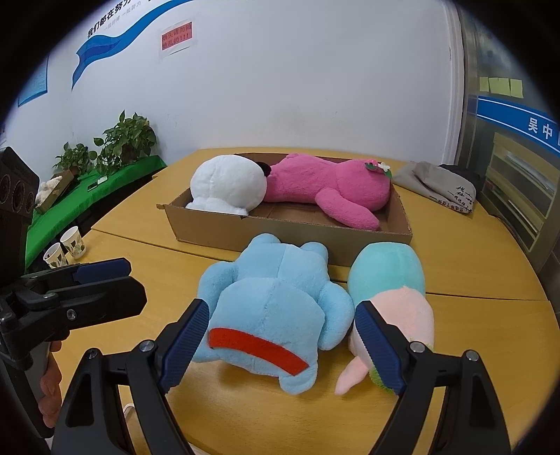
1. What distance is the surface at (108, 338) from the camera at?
0.242 metres
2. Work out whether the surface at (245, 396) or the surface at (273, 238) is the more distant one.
The surface at (273, 238)
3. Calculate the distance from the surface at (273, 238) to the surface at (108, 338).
0.331 metres
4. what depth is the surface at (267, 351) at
0.176 metres
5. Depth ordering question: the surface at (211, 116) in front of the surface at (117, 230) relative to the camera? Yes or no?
No
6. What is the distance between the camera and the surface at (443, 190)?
0.541 metres
